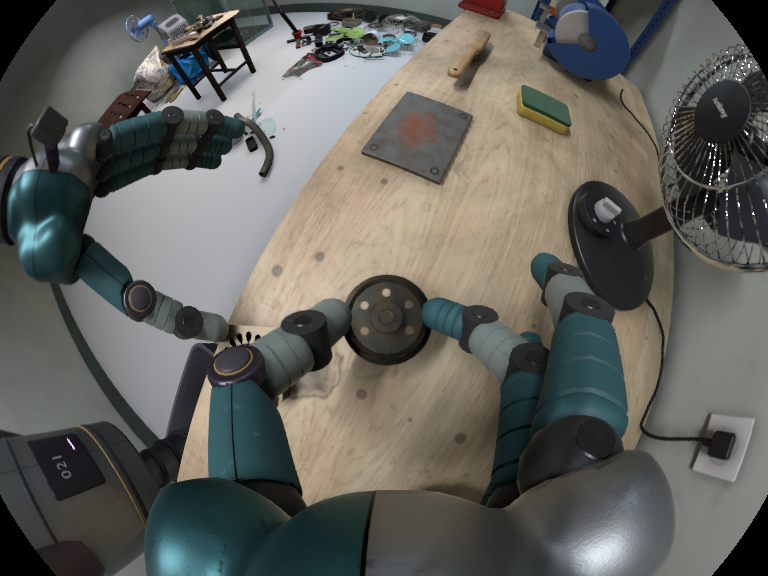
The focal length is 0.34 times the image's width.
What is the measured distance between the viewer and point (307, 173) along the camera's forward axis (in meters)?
1.31

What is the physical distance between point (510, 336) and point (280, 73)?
2.41 m

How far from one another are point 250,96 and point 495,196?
6.999 ft

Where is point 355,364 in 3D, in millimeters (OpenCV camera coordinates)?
(-30, 80, 267)

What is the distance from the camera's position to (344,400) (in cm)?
26.0

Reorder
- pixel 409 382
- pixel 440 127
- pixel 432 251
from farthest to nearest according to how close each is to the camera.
pixel 440 127 → pixel 432 251 → pixel 409 382

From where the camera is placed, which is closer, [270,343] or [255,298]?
[270,343]

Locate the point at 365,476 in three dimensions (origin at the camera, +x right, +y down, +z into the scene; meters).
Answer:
(-0.021, 0.212, 0.243)

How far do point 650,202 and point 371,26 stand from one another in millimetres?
2644

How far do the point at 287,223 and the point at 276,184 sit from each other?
121.9 centimetres

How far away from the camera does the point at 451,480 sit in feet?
0.79

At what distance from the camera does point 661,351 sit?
26.0cm

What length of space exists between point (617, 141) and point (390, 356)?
62.8cm

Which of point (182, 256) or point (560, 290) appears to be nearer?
point (560, 290)

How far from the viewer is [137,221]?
1283 millimetres

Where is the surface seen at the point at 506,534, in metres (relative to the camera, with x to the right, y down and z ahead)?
(0.020, 0.040, 0.026)

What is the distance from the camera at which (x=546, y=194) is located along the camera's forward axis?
30.5 cm

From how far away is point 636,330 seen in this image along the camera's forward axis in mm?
270

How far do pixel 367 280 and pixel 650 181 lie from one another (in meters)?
0.64

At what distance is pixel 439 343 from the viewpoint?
27.1 centimetres

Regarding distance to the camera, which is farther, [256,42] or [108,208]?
[256,42]

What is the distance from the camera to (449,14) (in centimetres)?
146.0

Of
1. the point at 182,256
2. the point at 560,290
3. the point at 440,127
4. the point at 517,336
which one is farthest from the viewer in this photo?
the point at 182,256
